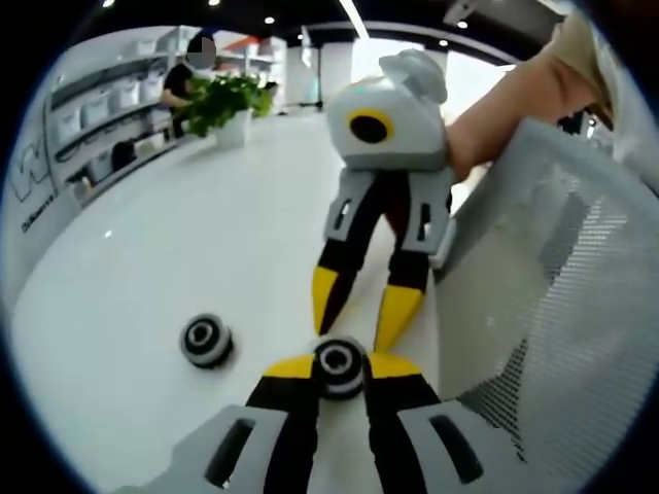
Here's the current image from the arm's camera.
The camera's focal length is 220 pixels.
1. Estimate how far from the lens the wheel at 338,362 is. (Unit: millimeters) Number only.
124
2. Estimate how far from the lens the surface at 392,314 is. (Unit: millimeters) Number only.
119
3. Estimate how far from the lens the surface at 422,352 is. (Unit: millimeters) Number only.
142
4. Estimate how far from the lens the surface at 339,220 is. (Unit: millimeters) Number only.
160
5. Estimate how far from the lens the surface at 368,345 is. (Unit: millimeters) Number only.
148
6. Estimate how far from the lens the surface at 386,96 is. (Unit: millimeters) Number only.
94
